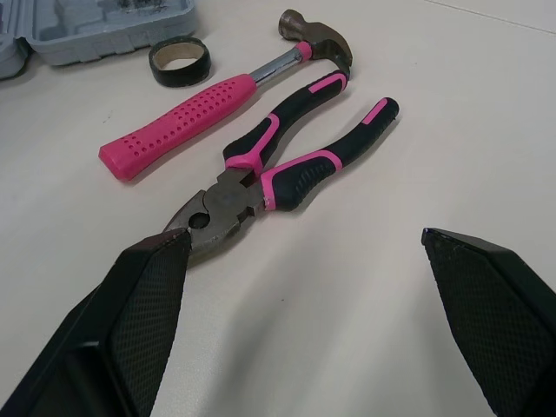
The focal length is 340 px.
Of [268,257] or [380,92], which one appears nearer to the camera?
[268,257]

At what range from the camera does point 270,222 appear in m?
0.153

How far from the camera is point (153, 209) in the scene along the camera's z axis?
0.161 meters

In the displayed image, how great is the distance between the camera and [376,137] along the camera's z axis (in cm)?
17.7

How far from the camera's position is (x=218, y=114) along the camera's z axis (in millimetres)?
192

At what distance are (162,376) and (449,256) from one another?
77 millimetres

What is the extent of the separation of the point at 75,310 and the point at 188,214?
8.9 centimetres

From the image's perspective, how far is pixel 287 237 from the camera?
0.489 feet

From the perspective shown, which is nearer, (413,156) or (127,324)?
(127,324)

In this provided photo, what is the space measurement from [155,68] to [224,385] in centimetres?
18.8

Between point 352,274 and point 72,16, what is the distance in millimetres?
278

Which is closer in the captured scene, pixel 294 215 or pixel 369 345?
pixel 369 345

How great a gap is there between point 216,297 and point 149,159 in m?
0.085

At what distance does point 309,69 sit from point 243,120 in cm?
6.4

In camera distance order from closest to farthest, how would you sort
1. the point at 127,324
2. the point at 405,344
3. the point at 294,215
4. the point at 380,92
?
the point at 127,324, the point at 405,344, the point at 294,215, the point at 380,92

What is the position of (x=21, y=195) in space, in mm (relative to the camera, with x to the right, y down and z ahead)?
(-129, -7, 170)

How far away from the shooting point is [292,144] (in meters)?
0.181

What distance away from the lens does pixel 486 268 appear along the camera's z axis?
7.2cm

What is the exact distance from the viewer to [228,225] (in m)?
0.145

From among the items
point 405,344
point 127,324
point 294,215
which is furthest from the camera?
point 294,215

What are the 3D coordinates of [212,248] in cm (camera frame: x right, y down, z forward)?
(-2.7, 1.7, 14.5)

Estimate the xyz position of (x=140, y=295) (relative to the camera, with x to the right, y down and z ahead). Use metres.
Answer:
(-0.026, 0.017, 0.065)

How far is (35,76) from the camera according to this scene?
224mm
